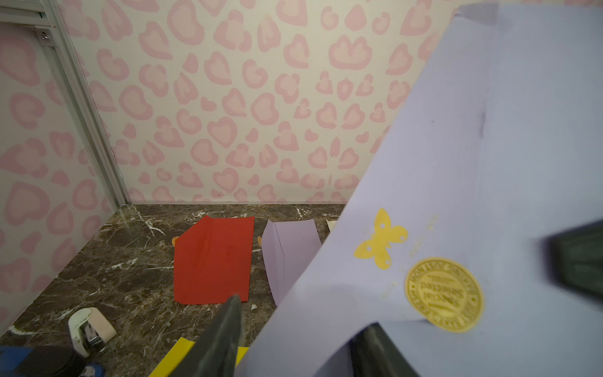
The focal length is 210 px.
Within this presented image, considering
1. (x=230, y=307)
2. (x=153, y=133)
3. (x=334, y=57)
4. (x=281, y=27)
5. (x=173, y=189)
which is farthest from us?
(x=173, y=189)

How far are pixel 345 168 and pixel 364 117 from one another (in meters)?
0.14

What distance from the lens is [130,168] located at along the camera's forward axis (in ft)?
1.87

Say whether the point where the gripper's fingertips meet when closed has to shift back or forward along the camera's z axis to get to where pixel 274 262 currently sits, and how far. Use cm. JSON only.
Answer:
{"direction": "forward", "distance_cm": 35.1}

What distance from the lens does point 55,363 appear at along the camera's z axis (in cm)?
24.4

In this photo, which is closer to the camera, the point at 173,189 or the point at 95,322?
the point at 95,322

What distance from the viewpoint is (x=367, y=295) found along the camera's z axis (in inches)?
3.76

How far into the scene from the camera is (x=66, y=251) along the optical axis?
17.95 inches

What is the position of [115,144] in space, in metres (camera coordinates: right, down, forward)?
(-0.456, -0.104, 0.536)

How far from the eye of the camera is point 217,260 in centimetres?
44.4

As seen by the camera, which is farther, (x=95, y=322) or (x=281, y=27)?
(x=281, y=27)

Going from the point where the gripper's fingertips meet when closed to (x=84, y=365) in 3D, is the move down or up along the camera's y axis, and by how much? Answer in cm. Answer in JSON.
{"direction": "down", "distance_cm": 15.5}

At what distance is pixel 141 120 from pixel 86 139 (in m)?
0.12

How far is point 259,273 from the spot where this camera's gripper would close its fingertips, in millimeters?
358

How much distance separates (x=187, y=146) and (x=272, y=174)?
23.2 centimetres

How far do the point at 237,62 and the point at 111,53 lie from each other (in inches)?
10.24

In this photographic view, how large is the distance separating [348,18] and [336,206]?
1.418 ft

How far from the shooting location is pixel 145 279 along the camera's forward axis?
401mm

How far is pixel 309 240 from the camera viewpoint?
511 mm

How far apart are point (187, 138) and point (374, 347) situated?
589 mm

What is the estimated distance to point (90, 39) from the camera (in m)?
0.43

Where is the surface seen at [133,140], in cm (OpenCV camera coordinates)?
(-41.0, -11.2, 53.5)

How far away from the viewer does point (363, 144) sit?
0.59 metres

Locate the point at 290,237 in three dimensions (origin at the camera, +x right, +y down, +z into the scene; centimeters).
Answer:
(-1.0, 11.4, 51.4)

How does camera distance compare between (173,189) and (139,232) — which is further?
(173,189)

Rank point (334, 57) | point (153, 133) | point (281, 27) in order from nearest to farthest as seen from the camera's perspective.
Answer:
point (281, 27), point (334, 57), point (153, 133)

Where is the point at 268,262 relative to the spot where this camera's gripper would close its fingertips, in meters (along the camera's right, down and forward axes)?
(-0.053, 0.088, 0.322)
